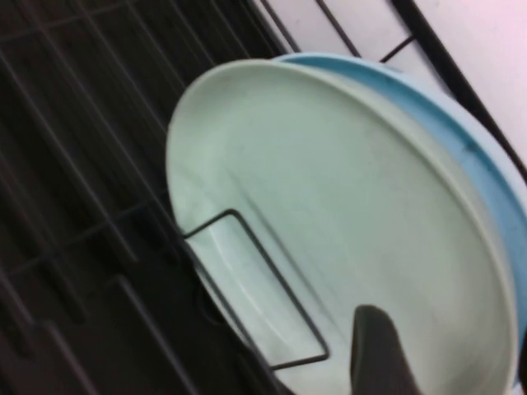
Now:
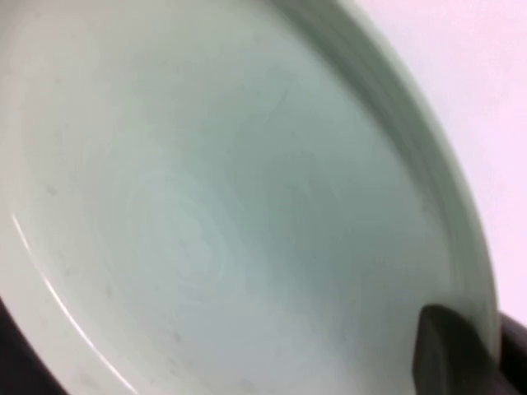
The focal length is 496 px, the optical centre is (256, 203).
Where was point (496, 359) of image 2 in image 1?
on the gripper
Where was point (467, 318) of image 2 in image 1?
on the gripper
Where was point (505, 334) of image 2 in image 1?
on the gripper
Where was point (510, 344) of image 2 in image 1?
on the gripper
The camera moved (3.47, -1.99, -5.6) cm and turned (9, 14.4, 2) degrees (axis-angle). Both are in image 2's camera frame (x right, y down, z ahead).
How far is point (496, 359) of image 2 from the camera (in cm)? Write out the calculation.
Same point in image 1: it moves with the camera, so can't triangulate
Depth by eye: about 9.3 cm
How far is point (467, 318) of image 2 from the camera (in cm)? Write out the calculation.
Same point in image 1: it moves with the camera, so can't triangulate
Depth by eye: about 10.8 cm
